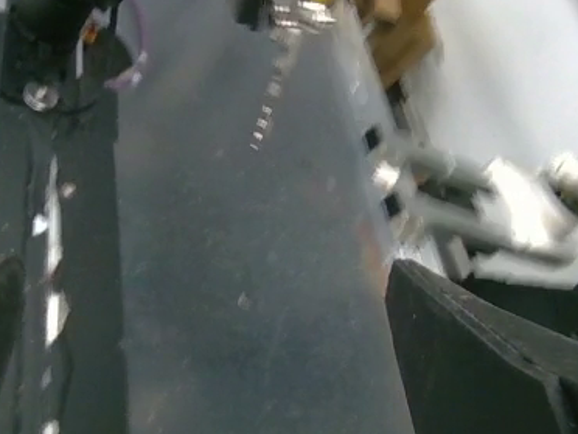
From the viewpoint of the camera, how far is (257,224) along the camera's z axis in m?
0.642

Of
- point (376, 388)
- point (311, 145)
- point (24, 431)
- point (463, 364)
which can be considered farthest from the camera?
point (311, 145)

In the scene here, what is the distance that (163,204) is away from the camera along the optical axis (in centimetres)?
56.9

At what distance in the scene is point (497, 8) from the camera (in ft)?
8.209

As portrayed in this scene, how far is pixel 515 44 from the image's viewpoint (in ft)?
7.932

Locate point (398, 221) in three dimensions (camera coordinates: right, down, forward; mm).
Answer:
(140, 5, 807)

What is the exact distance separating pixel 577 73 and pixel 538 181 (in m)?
1.452

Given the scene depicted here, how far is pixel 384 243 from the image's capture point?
2.560ft

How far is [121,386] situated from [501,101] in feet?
7.418

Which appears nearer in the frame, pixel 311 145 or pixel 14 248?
pixel 14 248

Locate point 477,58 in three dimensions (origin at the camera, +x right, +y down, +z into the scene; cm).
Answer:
(76.7, -64.9, 254.5)

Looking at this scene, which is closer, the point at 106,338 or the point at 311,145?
the point at 106,338

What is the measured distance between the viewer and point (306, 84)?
845 mm

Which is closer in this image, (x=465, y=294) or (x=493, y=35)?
(x=465, y=294)

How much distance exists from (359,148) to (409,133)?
1.968m

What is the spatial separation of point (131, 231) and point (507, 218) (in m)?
0.651

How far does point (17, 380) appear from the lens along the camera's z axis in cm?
40.6

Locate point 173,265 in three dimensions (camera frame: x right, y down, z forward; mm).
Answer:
(-104, 43, 542)

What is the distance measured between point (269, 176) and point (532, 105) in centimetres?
189.8

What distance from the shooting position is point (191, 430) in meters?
0.476

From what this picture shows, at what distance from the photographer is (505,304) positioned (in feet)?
3.412

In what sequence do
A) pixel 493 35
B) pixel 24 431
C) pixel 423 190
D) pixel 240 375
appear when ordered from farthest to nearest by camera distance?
pixel 493 35 > pixel 423 190 > pixel 240 375 > pixel 24 431

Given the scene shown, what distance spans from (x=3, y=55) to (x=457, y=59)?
2.369m
